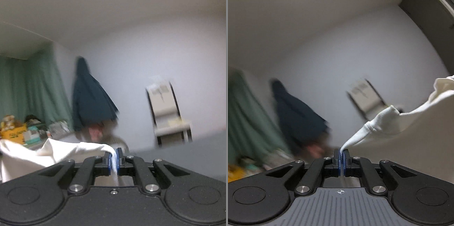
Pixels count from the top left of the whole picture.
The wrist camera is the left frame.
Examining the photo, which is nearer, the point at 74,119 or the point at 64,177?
the point at 64,177

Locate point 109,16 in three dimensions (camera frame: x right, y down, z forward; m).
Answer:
(-0.059, -1.321, 1.406)

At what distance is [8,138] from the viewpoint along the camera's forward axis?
1.026m

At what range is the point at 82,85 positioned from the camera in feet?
5.041

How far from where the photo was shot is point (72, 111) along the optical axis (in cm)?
157.2

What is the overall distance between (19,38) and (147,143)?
2.246 m

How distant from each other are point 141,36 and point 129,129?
4.386ft

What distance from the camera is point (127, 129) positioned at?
5.766ft

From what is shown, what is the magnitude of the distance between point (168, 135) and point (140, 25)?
1.593m

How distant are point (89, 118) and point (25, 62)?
148.4 cm

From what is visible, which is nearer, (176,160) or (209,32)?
(176,160)

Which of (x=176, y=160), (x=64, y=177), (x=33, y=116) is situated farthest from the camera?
(x=33, y=116)

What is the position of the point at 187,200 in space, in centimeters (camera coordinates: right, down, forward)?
(3.4, 3.9, 4.2)

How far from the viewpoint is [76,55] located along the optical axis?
1867mm

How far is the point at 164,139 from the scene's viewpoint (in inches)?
50.27

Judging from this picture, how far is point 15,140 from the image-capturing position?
1.093 metres

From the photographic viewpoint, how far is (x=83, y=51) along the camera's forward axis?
1837 mm
